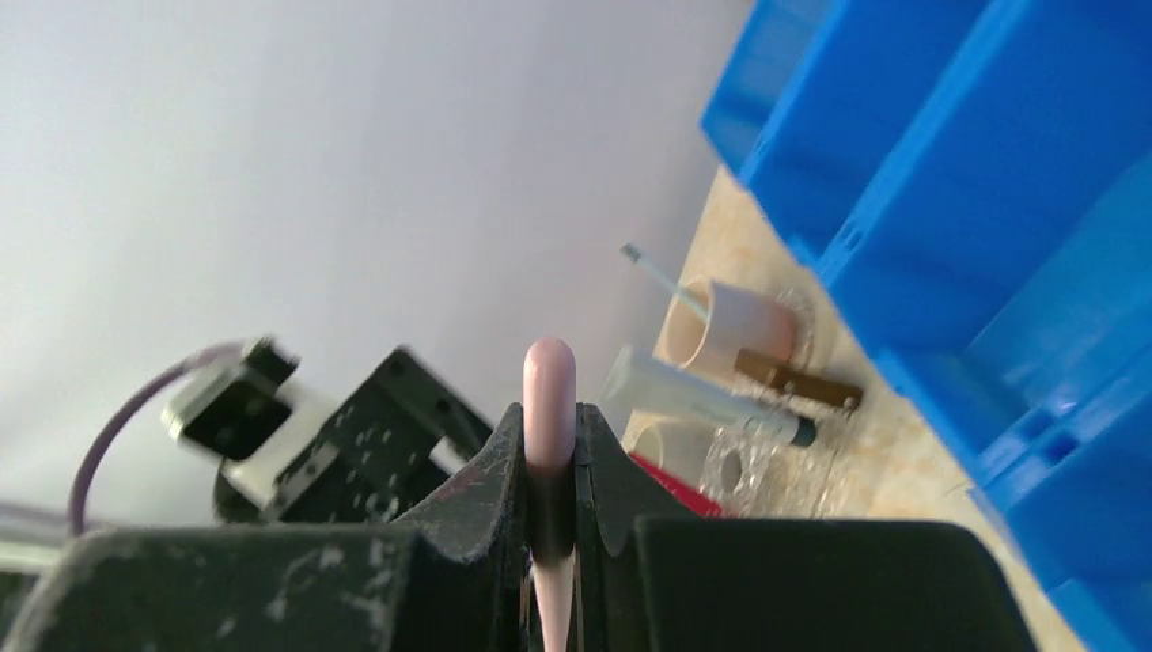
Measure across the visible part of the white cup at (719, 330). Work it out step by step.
True size ≈ 12.0 cm
Opposite edges: (670, 316), (793, 351)
Size in the image = √((793 - 670)² + (351 - 316)²) = 128 px
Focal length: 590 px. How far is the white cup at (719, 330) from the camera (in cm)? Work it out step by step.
Distance from the camera = focal length · true size / size in the image = 590 · 12.0 / 128 = 55.3 cm
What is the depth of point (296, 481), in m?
0.29
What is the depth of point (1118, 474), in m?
0.19
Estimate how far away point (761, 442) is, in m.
0.44
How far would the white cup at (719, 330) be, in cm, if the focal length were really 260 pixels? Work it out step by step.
Distance from the camera = focal length · true size / size in the image = 260 · 12.0 / 128 = 24.4 cm
